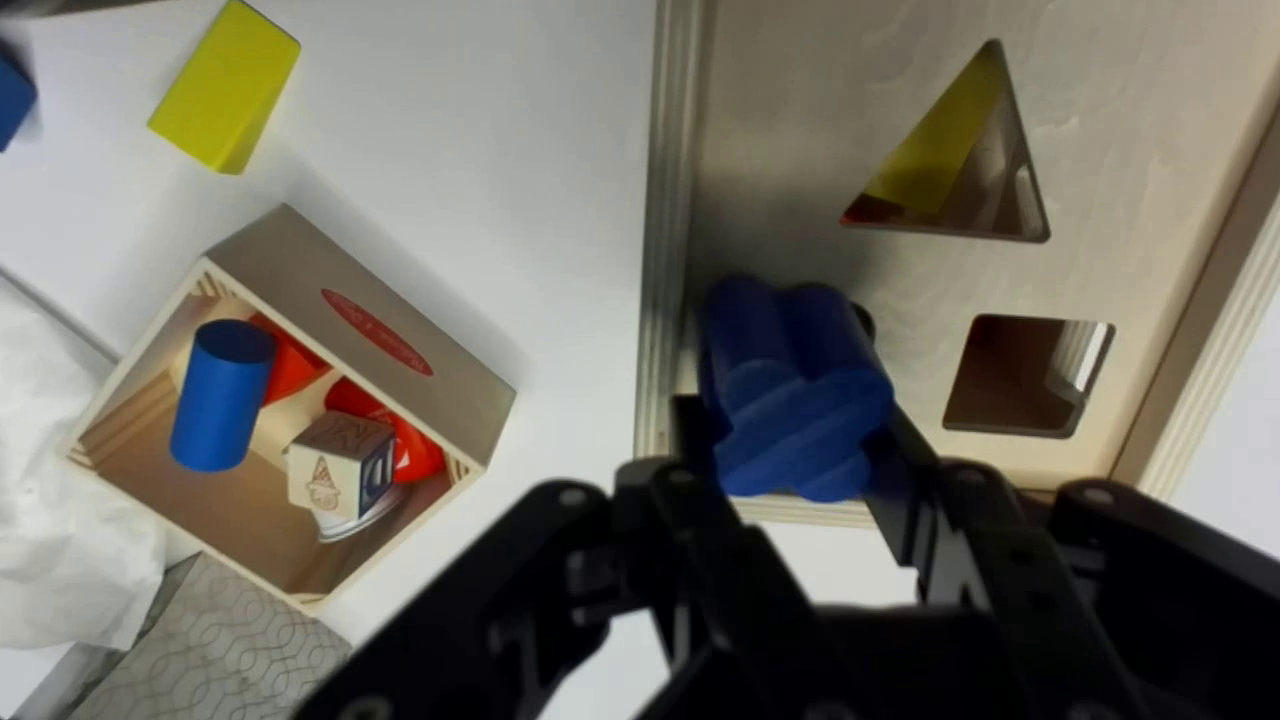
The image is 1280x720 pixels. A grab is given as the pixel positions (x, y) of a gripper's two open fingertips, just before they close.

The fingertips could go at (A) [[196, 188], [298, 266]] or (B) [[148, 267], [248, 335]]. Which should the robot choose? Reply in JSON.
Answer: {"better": "B", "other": "finger_hits_object"}

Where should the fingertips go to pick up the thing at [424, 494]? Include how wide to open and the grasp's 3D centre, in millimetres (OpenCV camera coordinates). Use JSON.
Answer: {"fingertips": [[135, 326], [196, 360]], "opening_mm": 27, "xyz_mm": [-204, -8, 313]}

